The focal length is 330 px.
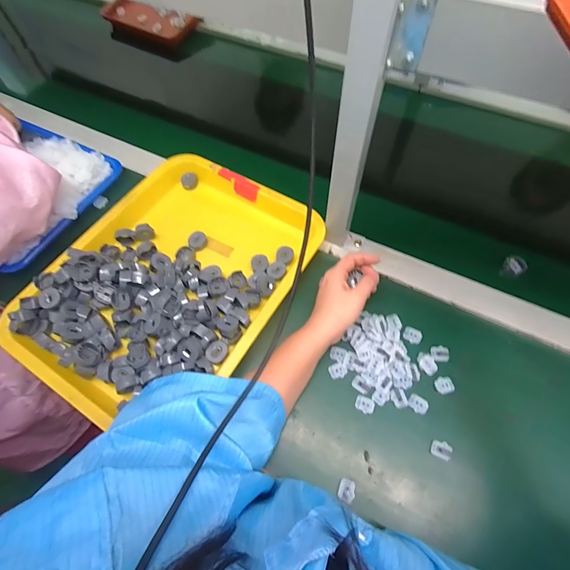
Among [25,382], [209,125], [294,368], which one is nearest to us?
[294,368]

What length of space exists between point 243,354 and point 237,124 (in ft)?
5.395

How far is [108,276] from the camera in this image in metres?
0.452

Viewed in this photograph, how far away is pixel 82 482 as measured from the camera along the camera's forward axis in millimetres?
233

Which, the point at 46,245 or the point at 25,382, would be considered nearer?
the point at 46,245

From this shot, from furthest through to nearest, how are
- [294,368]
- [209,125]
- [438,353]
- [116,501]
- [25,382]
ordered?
[209,125]
[25,382]
[438,353]
[294,368]
[116,501]

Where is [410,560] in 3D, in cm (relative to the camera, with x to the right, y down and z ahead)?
(9.5, 20.7, 24.8)

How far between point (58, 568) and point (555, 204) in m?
1.447

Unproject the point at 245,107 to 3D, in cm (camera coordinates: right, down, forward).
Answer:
(-20.1, -90.6, 168.1)

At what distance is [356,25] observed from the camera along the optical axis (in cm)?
25.5

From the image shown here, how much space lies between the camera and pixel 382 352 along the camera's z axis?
16.27 inches

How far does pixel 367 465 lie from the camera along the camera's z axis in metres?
0.368

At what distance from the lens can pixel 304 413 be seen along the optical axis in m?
0.396

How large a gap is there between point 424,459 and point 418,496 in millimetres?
38

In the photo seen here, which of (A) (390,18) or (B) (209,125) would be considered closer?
(A) (390,18)

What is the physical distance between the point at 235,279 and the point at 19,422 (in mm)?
601

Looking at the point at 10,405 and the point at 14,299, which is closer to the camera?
the point at 14,299

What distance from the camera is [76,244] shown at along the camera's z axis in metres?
0.481

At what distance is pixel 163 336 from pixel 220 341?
7.1 cm

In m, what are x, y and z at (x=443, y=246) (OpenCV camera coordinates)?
(0.375, -0.090, 0.779)

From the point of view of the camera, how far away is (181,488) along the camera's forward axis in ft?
0.802

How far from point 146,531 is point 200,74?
1731 mm

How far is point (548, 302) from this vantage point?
2.079ft
